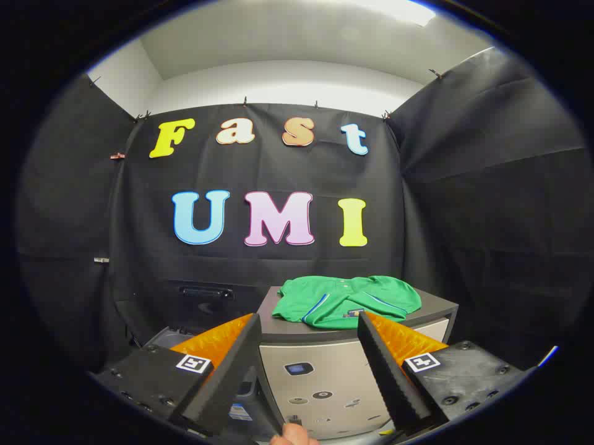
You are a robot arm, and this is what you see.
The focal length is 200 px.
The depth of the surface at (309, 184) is 111.3 centimetres.
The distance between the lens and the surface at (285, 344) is 25.7 centimetres.
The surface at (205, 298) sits 57.9 centimetres from the camera.
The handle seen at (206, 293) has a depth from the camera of 57.0 centimetres.
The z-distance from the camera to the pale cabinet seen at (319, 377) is 24.4 centimetres.
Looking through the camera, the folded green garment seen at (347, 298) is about 35.8 centimetres away.
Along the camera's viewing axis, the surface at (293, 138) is 116.7 centimetres out.
